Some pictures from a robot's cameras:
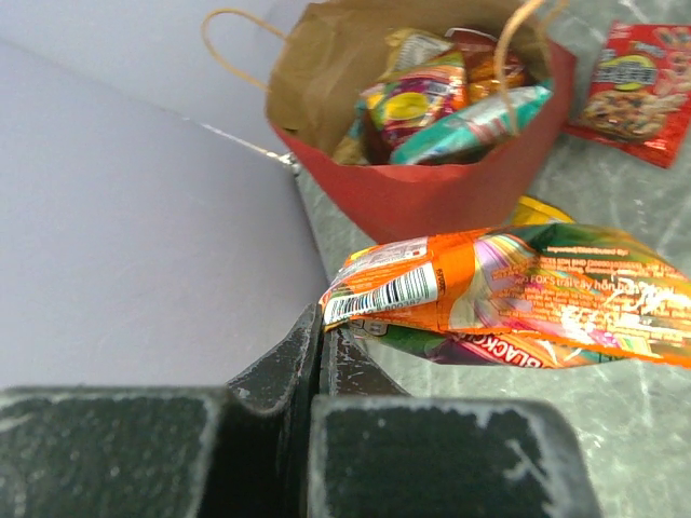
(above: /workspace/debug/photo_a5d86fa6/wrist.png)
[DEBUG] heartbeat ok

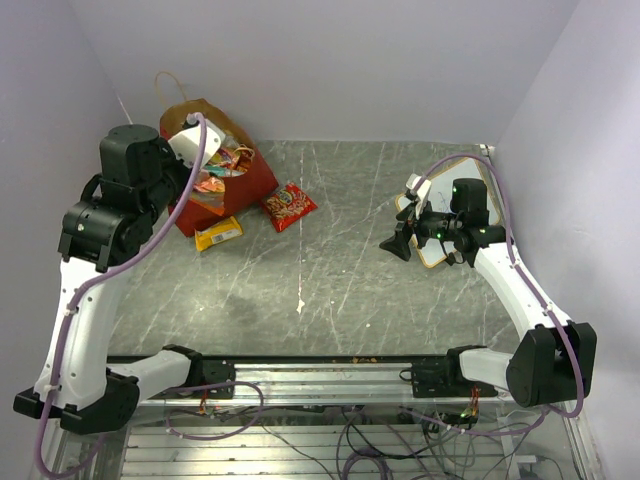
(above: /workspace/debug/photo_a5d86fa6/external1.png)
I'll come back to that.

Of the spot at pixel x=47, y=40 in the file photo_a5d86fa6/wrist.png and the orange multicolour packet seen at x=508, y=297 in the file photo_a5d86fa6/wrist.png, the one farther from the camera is the spot at pixel x=47, y=40 in the file photo_a5d86fa6/wrist.png.
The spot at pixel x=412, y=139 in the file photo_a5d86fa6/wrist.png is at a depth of 0.423 m.
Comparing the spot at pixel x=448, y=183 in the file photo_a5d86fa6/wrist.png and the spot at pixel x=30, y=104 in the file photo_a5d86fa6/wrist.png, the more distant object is the spot at pixel x=30, y=104 in the file photo_a5d86fa6/wrist.png.
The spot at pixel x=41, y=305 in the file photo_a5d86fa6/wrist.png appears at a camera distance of 0.374 m.
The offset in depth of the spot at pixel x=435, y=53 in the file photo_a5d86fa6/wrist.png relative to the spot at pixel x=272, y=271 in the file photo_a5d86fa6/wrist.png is -0.145 m.
